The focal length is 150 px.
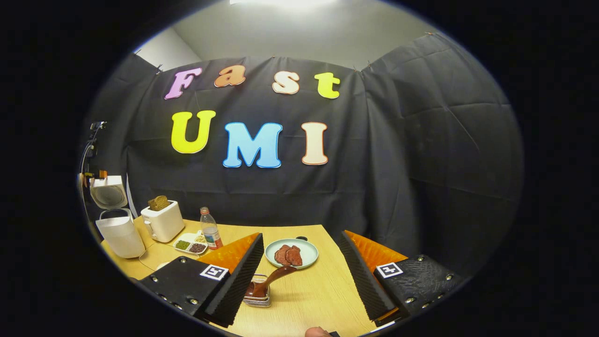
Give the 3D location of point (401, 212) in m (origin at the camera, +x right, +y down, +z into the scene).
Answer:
(0.534, 0.249, 0.638)

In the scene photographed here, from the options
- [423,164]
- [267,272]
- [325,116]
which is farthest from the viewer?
[325,116]

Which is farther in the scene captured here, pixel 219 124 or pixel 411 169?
pixel 219 124

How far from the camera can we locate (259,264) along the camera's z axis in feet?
1.402

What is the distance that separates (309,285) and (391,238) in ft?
1.868

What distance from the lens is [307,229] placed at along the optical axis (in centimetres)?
73.1

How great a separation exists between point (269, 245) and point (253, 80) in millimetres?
1106

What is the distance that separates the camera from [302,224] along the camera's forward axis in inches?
35.31

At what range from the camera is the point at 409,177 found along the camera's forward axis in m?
0.634

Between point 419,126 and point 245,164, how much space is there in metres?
1.006

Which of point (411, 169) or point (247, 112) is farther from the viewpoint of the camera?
point (247, 112)

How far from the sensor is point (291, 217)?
88.7 centimetres

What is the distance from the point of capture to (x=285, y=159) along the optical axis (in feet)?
2.906

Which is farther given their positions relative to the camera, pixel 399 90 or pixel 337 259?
pixel 399 90

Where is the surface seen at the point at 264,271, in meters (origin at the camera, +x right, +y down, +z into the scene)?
(-0.122, 0.384, 0.392)

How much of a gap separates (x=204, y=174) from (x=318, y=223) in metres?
0.804

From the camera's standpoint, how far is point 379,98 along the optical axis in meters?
0.825

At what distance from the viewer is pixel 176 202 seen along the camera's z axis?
0.541 m

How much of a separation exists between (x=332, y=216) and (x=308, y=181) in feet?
1.035

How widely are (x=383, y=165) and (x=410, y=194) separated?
255 millimetres

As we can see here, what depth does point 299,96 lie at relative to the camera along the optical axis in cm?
89.9

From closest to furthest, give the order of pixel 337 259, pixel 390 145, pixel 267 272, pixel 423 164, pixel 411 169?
pixel 267 272, pixel 337 259, pixel 423 164, pixel 411 169, pixel 390 145

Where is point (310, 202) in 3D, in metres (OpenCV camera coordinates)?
(0.060, 0.220, 0.906)
